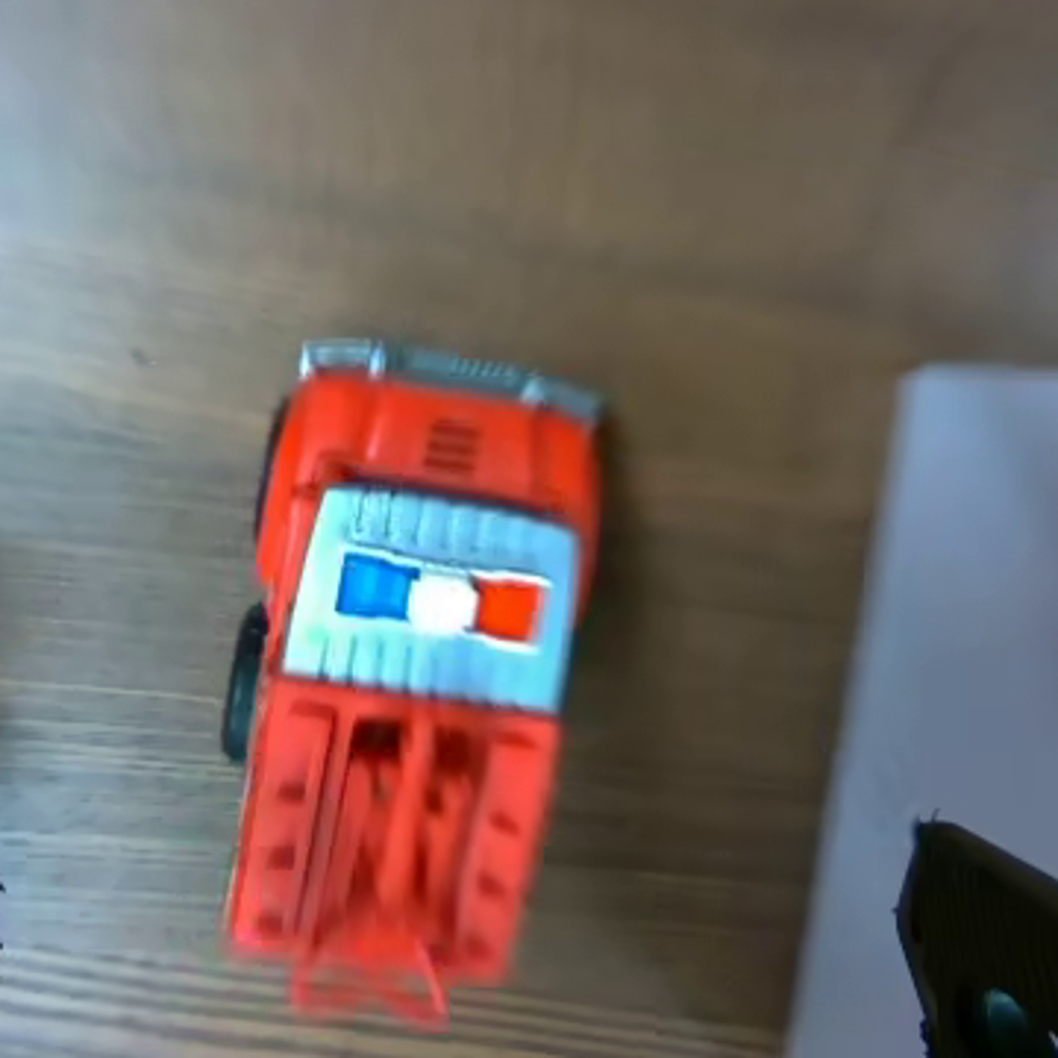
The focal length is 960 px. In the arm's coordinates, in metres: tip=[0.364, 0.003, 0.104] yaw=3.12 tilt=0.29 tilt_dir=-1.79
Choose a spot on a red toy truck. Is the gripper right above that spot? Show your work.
Red toy truck: at (427, 515)
Going straight down, the gripper lands at: (424, 704)
Offset right in the picture ≈ 0.000 m
Offset up in the picture ≈ 0.028 m
Picture right, in the arm's axes = (cos(yaw), sin(yaw)) = (cos(3.12), sin(3.12)) = (-1.000, 0.022)
Picture up, in the arm's axes = (-sin(yaw), cos(yaw)) = (-0.022, -1.000)
Move = offset right · picture right + offset up · picture up = 0.000 · (-1.000, 0.022) + 0.028 · (-0.022, -1.000) = (-0.001, -0.028) m
New position = tip + move = (0.364, 0.003) + (-0.001, -0.028) = (0.363, -0.025) m
Length of the move = √((-0.001)² + (-0.028)²) = 0.028 m
Lined up (within 0.02 m)? 0.028 ≥ 0.02, so no
